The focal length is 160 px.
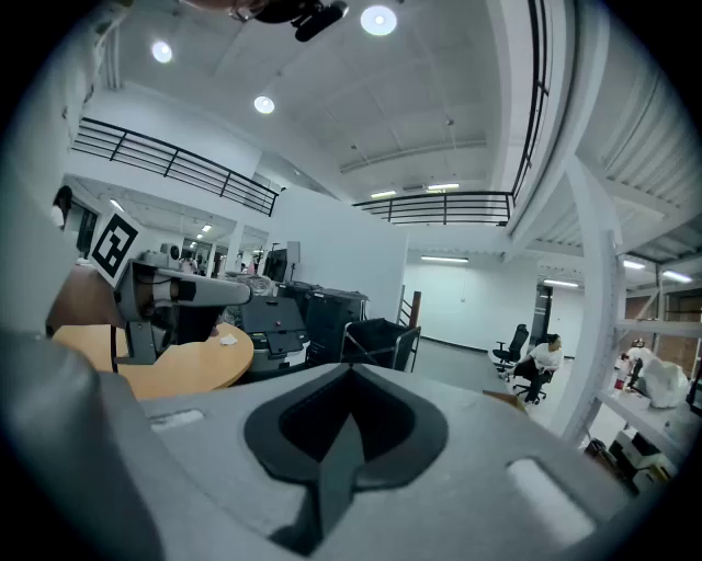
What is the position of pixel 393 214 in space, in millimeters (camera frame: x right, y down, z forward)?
(1063, -1778, 4139)

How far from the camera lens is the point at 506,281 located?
3336 millimetres

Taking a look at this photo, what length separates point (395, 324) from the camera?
2.000 meters

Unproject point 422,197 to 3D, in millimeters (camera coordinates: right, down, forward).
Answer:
(1748, -2097, 3715)

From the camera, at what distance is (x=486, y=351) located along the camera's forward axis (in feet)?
11.112

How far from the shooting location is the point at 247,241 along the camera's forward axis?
444.7 centimetres

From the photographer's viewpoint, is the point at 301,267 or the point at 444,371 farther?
the point at 301,267

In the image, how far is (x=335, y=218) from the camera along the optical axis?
9.416 ft

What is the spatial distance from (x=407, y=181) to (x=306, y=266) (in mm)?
5948

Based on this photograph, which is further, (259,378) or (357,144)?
(357,144)

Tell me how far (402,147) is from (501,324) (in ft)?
20.309

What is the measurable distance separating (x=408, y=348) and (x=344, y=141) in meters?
6.472

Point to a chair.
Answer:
(513,345)

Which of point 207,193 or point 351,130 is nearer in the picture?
point 207,193

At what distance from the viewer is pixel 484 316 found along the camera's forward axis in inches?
139.86

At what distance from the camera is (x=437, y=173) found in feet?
17.428

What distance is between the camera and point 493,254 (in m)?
3.594

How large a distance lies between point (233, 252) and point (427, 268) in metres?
5.334
